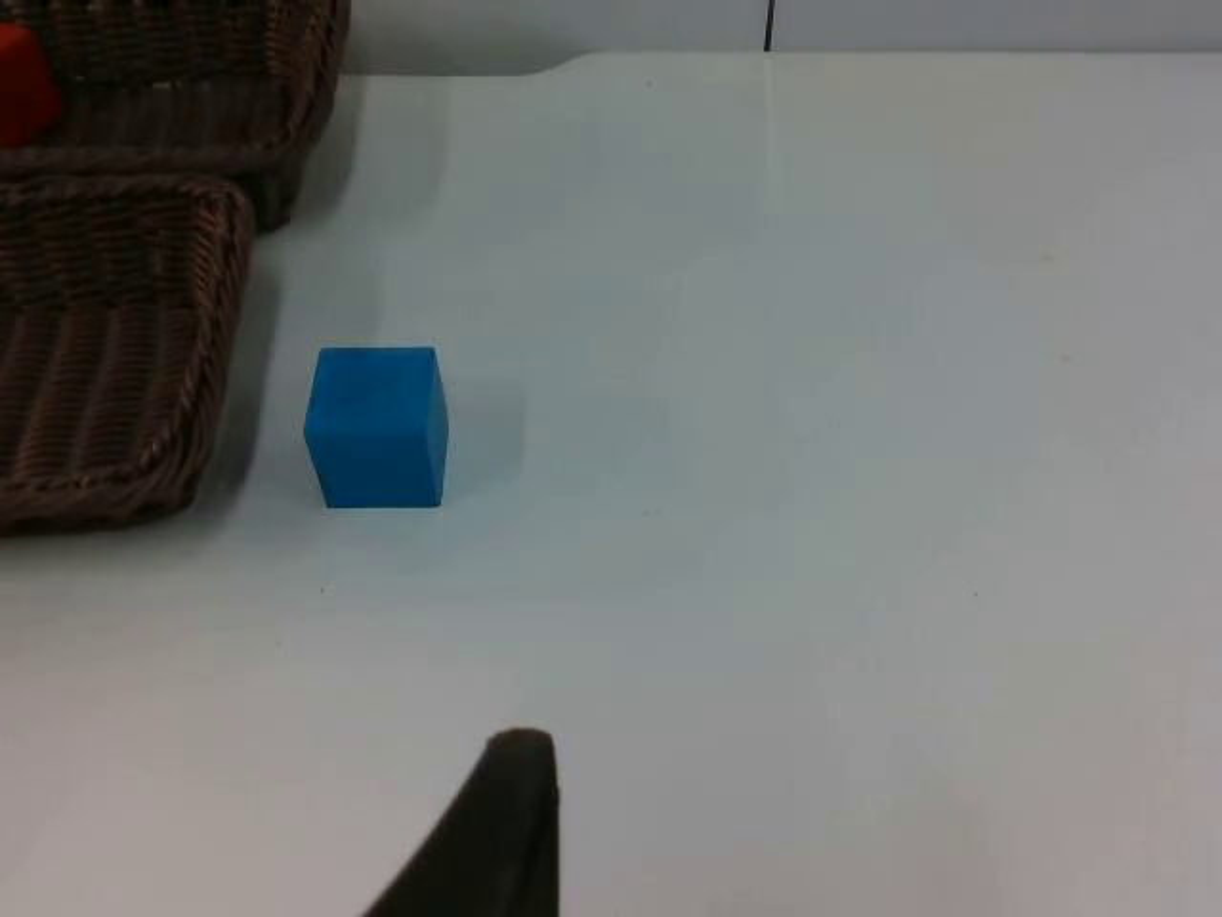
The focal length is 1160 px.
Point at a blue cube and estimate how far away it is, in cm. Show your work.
Pixel: (379, 425)
Edge pixels: (376, 348), (376, 507)
Size in the image = 507 - 348 = 159 px
Real size ≈ 6.7 cm
Distance from the camera = focal length × real size / size in the image = 1160 × 6.7 / 159 = 48.9 cm
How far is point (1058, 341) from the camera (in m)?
0.56
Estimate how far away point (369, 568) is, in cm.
48.2
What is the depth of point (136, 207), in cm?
54.3
